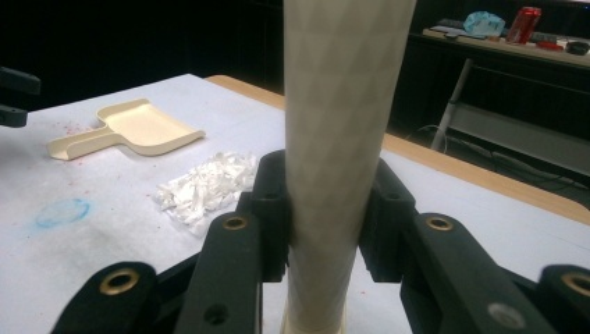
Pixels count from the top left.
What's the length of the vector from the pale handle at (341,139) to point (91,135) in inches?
I'd say 19.4 inches.
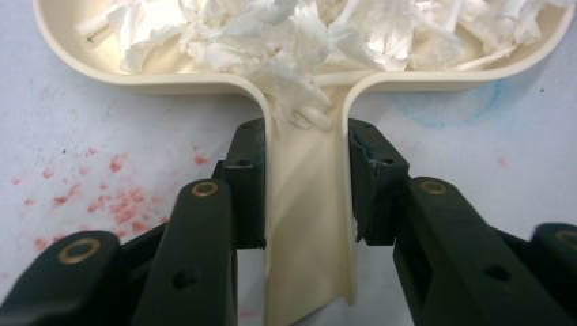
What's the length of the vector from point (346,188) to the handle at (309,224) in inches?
I'd say 0.7 inches.
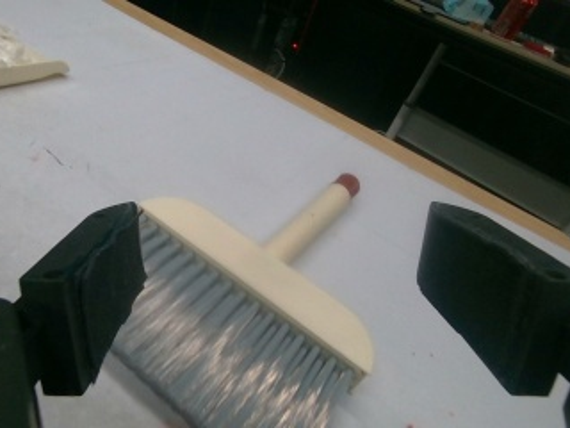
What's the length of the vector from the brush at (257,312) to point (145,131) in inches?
I'd say 8.2 inches.
